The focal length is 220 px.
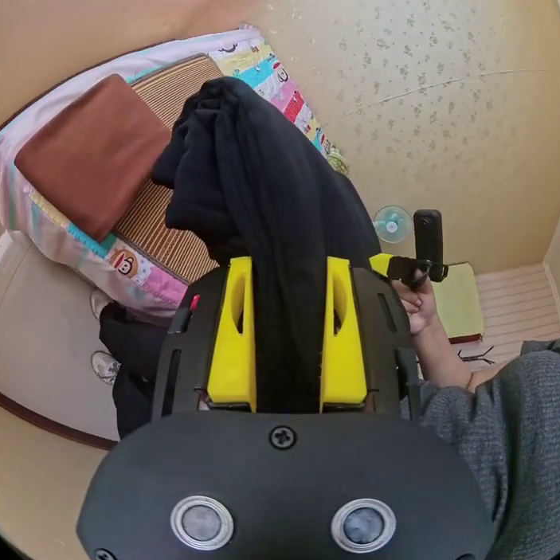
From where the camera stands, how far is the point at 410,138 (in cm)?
131.7

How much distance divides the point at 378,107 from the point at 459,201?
1190 millimetres

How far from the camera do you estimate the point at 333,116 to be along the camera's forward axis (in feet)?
4.482

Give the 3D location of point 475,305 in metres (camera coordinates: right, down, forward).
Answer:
(2.227, 0.341, 1.964)

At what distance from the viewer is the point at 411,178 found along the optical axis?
160.9 cm

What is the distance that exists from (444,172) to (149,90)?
6.861 feet

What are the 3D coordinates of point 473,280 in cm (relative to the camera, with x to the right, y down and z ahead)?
(231.3, 5.5, 206.9)

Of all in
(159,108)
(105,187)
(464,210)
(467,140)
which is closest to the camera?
(105,187)

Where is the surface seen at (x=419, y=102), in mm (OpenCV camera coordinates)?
(967, -1233, 1058)

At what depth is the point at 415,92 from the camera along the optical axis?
1008 mm

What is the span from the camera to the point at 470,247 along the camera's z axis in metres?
2.005

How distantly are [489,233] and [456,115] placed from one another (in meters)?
1.446

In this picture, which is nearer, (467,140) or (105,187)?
(105,187)

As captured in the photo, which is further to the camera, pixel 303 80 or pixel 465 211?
pixel 465 211

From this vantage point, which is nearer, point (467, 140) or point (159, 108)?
point (159, 108)

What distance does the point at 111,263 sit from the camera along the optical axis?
446mm

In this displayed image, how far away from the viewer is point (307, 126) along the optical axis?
127.9 cm

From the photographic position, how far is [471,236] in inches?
73.77

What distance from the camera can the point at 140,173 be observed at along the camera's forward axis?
17.09 inches

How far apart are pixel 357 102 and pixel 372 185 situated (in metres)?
0.770

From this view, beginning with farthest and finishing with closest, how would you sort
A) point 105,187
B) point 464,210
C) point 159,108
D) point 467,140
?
point 464,210 > point 467,140 > point 159,108 > point 105,187

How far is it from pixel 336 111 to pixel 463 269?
2348mm

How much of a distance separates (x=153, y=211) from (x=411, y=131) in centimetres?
178.0
